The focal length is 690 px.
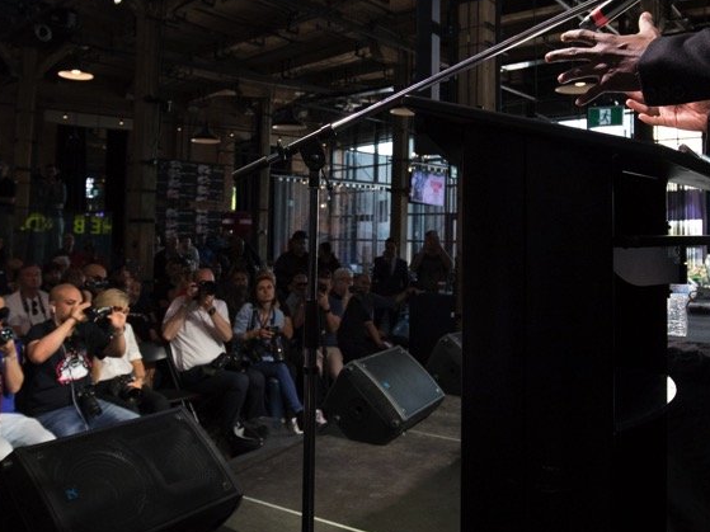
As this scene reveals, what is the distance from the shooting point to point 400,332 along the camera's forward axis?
996 centimetres

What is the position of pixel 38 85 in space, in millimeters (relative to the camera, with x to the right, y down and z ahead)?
(-7753, -4422, 16179)

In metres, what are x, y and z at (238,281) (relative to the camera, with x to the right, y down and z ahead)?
(-1.17, 0.14, 6.84)

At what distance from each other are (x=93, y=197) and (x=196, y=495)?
57.3ft

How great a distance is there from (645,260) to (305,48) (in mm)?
14943

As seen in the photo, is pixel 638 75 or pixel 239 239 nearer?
pixel 638 75

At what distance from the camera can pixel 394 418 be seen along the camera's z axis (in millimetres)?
3390

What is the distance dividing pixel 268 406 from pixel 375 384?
306cm

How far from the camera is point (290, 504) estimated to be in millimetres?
2672

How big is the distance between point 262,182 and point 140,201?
677cm

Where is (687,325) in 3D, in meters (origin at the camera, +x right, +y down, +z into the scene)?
(2.11, 0.36, 4.58)

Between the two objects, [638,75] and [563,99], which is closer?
[638,75]

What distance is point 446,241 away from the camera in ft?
51.3

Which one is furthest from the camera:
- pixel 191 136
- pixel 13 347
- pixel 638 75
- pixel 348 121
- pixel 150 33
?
pixel 191 136

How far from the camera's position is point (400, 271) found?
12039 millimetres

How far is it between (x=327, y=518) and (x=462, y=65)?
67.1 inches

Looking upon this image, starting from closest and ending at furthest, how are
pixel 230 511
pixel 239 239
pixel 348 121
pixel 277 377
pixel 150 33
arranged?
1. pixel 348 121
2. pixel 230 511
3. pixel 277 377
4. pixel 150 33
5. pixel 239 239

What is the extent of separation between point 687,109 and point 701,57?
1.50 feet

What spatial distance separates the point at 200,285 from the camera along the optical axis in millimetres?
5953

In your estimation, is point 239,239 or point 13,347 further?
point 239,239

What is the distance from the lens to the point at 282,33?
13428 mm

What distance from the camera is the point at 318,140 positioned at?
161 cm

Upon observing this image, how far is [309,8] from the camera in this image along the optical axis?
10924 mm
